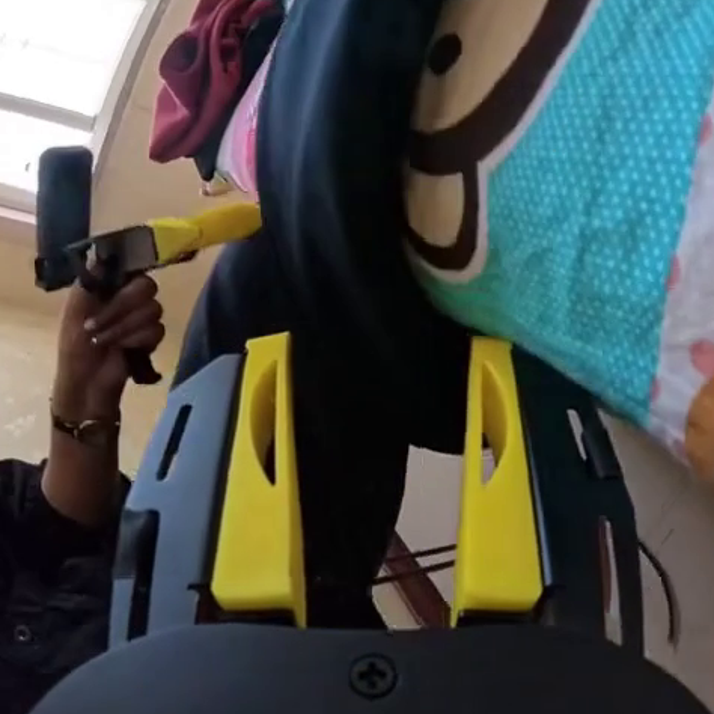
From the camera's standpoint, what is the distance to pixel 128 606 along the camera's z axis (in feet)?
0.19

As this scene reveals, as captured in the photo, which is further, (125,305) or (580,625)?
(125,305)

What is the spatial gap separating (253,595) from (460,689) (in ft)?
0.12

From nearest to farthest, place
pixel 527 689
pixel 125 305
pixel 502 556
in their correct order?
pixel 527 689
pixel 502 556
pixel 125 305

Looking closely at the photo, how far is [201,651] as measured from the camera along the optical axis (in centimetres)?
4.6

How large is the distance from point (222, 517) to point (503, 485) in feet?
0.17

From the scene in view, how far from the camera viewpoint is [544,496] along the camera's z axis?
72 millimetres

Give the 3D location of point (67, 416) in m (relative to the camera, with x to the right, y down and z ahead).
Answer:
(-0.236, 0.048, 0.293)

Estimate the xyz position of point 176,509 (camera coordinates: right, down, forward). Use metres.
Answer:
(-0.034, 0.029, 0.073)

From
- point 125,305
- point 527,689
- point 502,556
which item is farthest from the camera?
point 125,305

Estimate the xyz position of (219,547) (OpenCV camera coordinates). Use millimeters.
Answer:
(-24, 33, 67)

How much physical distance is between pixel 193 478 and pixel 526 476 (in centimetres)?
6.6

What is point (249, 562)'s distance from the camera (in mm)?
65

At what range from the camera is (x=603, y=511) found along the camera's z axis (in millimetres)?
68

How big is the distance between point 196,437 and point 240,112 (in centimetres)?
51.5

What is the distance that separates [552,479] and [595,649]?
0.04 meters

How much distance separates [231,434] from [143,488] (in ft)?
0.07

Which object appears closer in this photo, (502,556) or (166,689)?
(166,689)

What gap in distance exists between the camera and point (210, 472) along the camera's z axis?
79 mm

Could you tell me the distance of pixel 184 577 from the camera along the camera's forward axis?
62mm

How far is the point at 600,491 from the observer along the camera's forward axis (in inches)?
2.78

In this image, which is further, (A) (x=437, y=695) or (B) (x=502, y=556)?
(B) (x=502, y=556)

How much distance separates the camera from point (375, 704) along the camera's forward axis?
0.135ft
